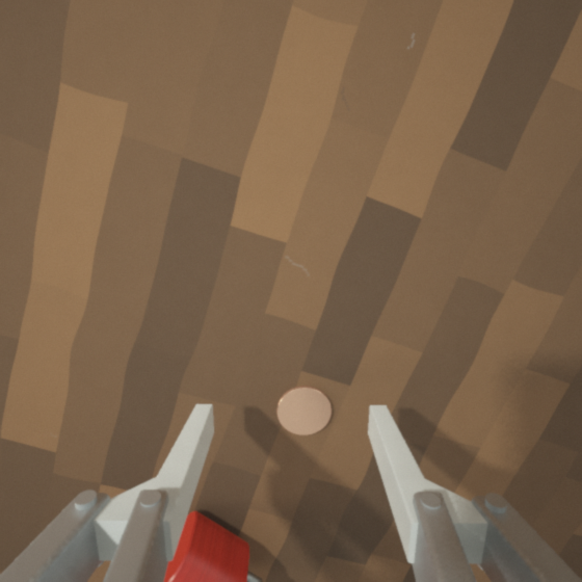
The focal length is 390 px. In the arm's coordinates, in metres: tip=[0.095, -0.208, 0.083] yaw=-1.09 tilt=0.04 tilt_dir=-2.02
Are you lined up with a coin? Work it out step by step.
Coin: pixel (303, 409)
Where the gripper would land: (290, 385)
Error right in the image ≈ 0.005 m
Error up in the image ≈ -0.009 m
Image right, in the arm's axes = (cos(yaw), sin(yaw)) = (cos(-1.09), sin(-1.09)) = (0.462, -0.887)
Image up, in the arm's axes = (-sin(yaw), cos(yaw)) = (0.887, 0.462)
Move = error right × image right + error up × image up = 0.005 × (0.462, -0.887) + (-0.009) × (0.887, 0.462) = (-0.006, -0.009) m
Goal = tip + move = (0.095, -0.208) + (-0.006, -0.009) = (0.089, -0.217) m
Length of the move = √((-0.006)² + (-0.009)²) = 0.011 m
Lined up (within 0.02 m)? 0.011 < 0.02, so yes
